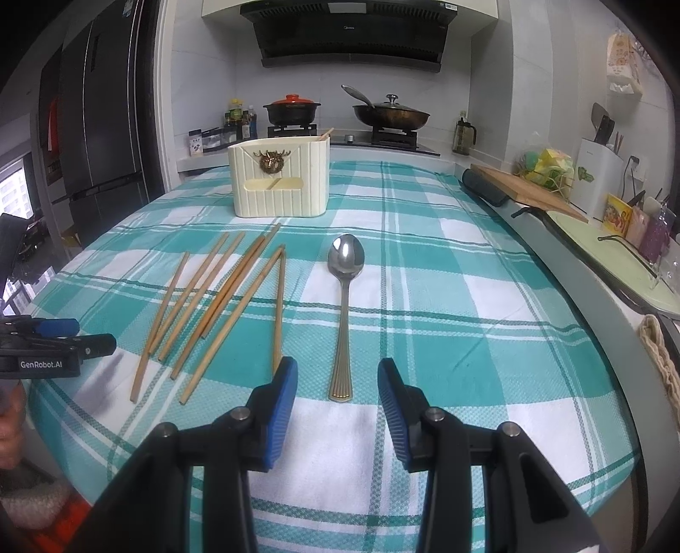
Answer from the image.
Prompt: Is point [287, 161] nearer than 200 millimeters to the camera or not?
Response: No.

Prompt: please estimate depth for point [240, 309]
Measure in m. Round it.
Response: About 0.23 meters from the camera.

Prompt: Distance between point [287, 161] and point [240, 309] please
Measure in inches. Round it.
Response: 10 inches or so.

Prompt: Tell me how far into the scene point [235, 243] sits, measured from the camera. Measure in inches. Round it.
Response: Depth: 13 inches.

